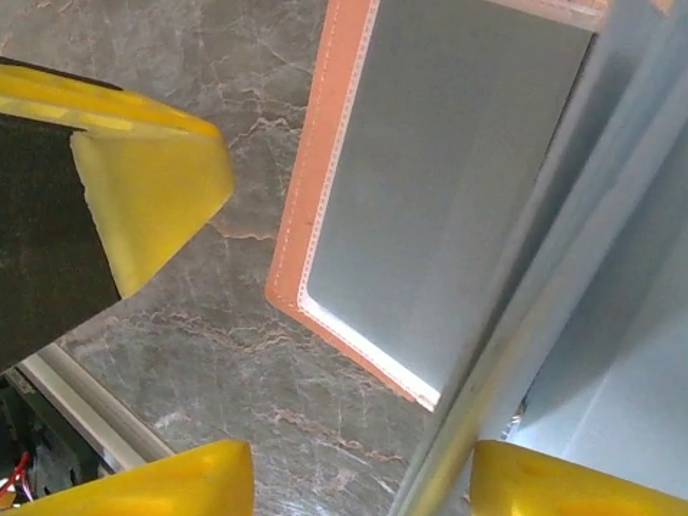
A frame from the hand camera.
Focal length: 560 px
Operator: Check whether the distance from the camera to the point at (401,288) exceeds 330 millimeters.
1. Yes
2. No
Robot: 2
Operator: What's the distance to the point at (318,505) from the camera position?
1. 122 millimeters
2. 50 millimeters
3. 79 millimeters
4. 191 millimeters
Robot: 4
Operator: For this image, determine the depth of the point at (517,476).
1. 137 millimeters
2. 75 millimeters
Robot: 2
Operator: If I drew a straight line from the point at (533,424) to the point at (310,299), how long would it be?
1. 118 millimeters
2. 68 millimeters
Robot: 2
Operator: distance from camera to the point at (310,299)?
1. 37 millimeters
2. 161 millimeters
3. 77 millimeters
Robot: 2
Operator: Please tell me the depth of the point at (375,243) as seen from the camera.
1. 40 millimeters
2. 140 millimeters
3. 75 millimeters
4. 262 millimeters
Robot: 2
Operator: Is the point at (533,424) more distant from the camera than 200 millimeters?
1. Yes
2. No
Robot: 2
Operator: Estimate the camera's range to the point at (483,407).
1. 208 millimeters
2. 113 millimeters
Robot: 2
